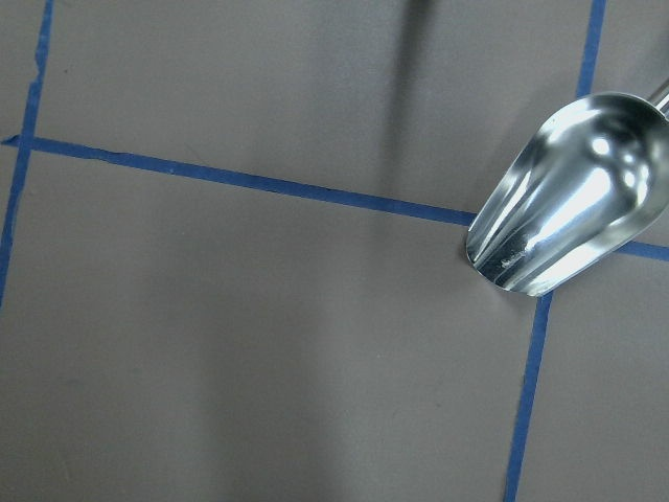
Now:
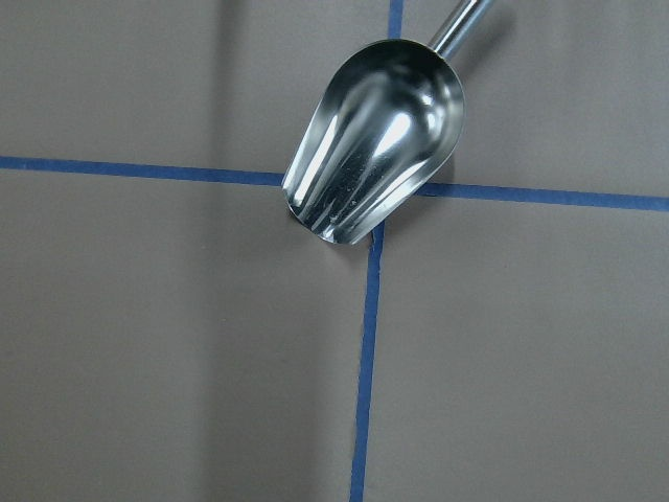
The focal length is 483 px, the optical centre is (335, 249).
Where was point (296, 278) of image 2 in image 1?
[459, 321]
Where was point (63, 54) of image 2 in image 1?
[226, 53]
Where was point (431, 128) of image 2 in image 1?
[630, 187]
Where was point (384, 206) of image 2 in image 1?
[572, 263]
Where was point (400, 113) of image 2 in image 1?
[599, 169]
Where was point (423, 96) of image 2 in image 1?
[627, 155]
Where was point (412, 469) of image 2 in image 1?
out of view
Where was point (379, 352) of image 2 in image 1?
[538, 405]
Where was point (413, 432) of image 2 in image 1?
[563, 487]
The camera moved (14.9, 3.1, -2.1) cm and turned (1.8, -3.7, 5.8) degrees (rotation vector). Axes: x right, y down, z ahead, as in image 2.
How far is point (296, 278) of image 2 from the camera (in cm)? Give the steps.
Same point in image 1: (459, 321)
Lens distortion: small
Corrected for the turn = (459, 321) rotated by (-1.8, 3.7, -5.8) degrees = (501, 323)
Disparity in x = 501 − 296 = 205 px
Pixels from centre = 501 − 335 = 166 px
Depth = (focal length × move right − pixels from centre × move ahead) / disparity = (483 × 14.9 − 166 × (-2.1)) / 205 = (7196.7 − (-348.6)) / 205 = 7545.3 / 205 = 36.8 cm
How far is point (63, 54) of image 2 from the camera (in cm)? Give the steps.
Same point in image 1: (226, 53)
Lens distortion: small
Corrected for the turn = (226, 53) rotated by (-1.8, 3.7, -5.8) degrees = (241, 83)
Disparity in x = 241 − 63 = 178 px
Pixels from centre = 241 − 335 = -94 px
Depth = (focal length × move right − pixels from centre × move ahead) / disparity = (483 × 14.9 − (-94) × (-2.1)) / 178 = (7196.7 − 197.4) / 178 = 6999.3 / 178 = 39.3 cm
